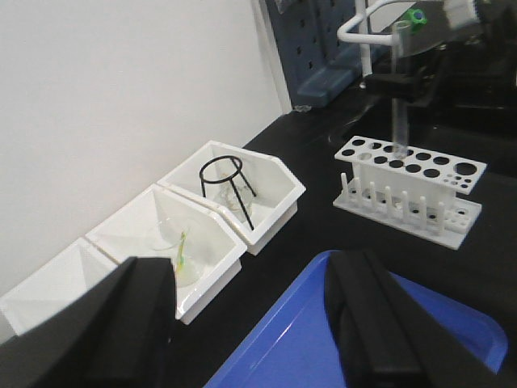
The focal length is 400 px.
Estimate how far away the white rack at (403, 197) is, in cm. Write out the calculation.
Actual size ~ 13.9 cm
Edges: (396, 228), (416, 147)
Apparent size = sqrt((416 - 396)**2 + (228 - 147)**2) = 83 px
Depth = focal length * actual size / apparent size = 400 * 13.9 / 83 = 67.0 cm
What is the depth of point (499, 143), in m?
0.774
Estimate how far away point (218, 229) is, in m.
0.649
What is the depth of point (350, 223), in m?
0.704
